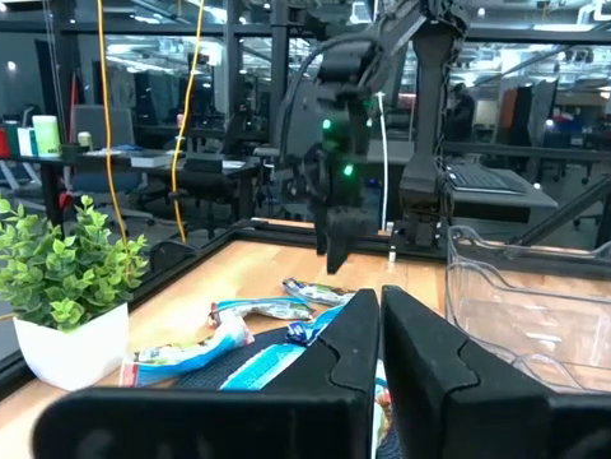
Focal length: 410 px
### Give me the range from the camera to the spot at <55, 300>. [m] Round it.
Roughly 0.3 metres.

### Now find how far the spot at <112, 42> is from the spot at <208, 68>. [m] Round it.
Somewhere around 0.8 metres.

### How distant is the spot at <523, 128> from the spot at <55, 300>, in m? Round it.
Best guess: 3.6 metres.

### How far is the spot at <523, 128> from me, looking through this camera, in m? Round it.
3.2 metres or so.

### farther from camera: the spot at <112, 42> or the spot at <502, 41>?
I think the spot at <112, 42>.

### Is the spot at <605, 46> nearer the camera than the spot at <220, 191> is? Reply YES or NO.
NO

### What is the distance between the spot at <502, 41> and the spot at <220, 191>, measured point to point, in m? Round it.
approx 2.5 metres

